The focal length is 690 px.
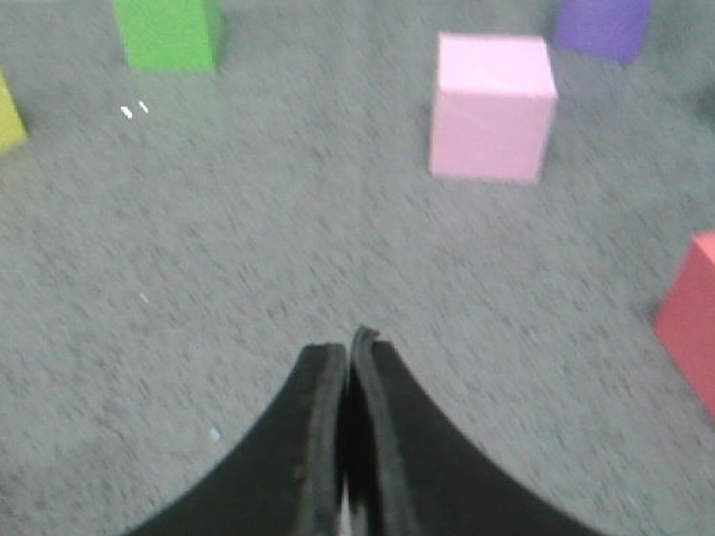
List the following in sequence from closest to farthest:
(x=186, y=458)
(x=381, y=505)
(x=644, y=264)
(x=381, y=505), (x=186, y=458), (x=644, y=264)

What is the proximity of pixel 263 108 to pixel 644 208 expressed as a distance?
0.248 meters

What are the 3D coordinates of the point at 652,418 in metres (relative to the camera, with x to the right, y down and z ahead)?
(0.124, 0.063, 0.299)

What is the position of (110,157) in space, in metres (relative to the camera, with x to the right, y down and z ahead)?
(-0.153, -0.068, 0.422)

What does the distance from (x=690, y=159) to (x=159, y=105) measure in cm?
34.3

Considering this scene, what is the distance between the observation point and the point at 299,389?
103 mm

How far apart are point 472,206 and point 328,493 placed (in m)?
0.323

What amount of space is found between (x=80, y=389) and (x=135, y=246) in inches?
3.51

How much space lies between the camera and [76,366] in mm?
314

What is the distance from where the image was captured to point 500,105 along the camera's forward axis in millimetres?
372

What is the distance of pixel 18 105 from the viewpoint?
46.1 cm

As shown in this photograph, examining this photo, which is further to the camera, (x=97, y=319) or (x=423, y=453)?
(x=97, y=319)

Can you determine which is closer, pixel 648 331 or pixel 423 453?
pixel 423 453

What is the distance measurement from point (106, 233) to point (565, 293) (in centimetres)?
24.4

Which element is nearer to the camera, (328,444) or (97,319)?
(328,444)

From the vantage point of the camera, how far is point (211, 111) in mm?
459

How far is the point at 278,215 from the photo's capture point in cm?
38.6

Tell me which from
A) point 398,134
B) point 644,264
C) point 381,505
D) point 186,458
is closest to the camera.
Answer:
point 381,505

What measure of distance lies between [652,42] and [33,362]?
476 millimetres

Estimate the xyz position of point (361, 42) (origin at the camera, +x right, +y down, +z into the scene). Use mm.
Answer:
(3, -175, 525)

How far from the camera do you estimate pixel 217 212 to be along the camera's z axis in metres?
0.387

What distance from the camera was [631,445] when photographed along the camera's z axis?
0.952ft

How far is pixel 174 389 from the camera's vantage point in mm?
307
